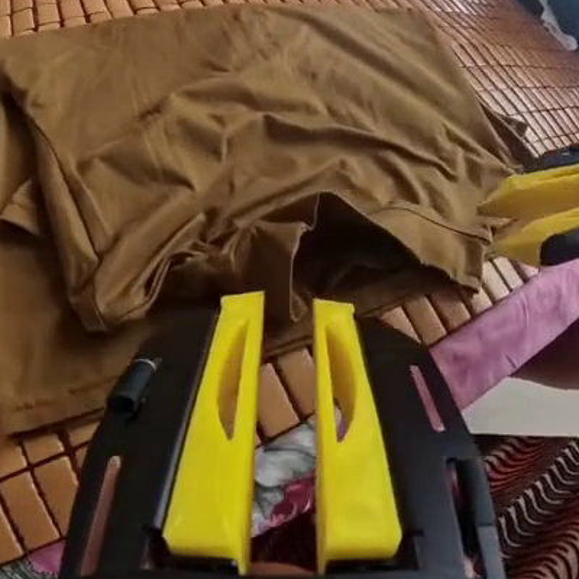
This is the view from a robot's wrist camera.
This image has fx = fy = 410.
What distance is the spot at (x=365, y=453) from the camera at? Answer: 7.4 centimetres
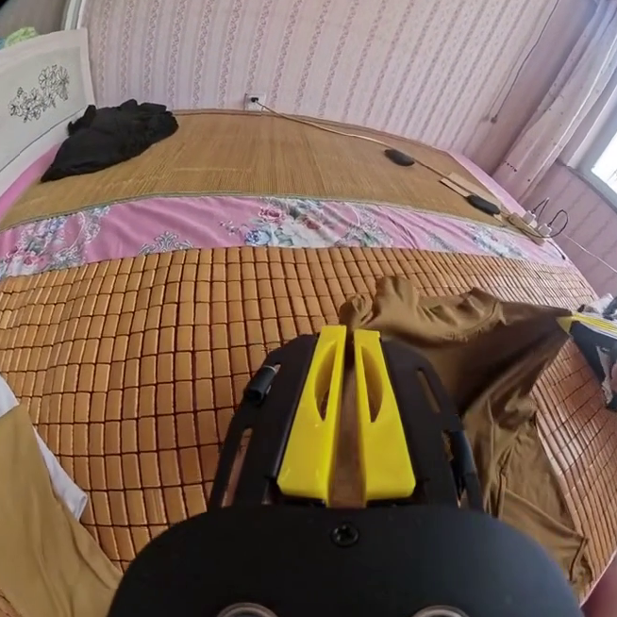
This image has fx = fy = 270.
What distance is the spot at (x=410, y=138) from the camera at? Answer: 133.3 centimetres
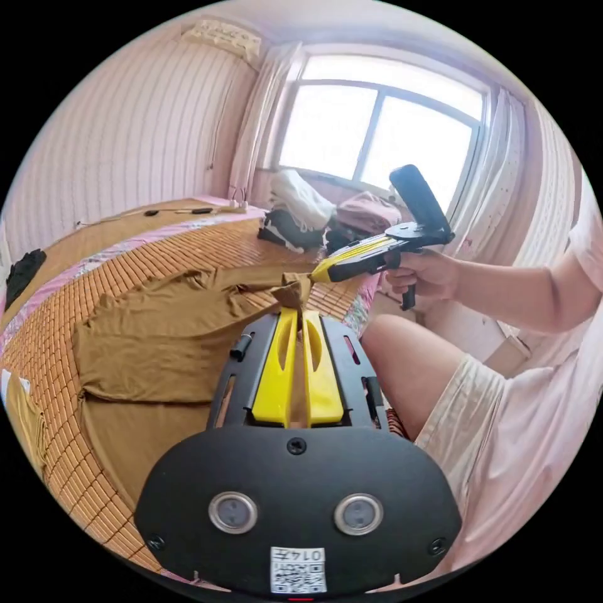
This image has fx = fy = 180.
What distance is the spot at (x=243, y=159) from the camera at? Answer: 140.5 centimetres
